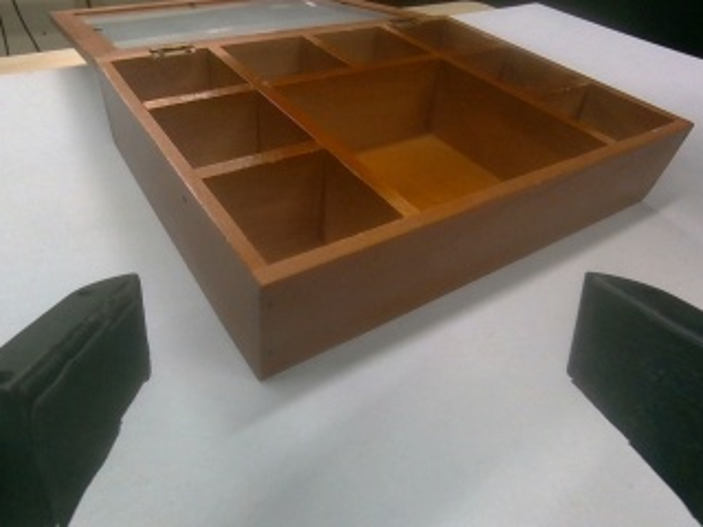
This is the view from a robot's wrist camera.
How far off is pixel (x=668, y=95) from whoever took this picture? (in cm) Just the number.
43.6

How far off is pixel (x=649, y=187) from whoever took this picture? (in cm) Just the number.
29.1

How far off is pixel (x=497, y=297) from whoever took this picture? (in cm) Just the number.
22.3

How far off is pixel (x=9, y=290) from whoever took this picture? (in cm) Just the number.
18.5

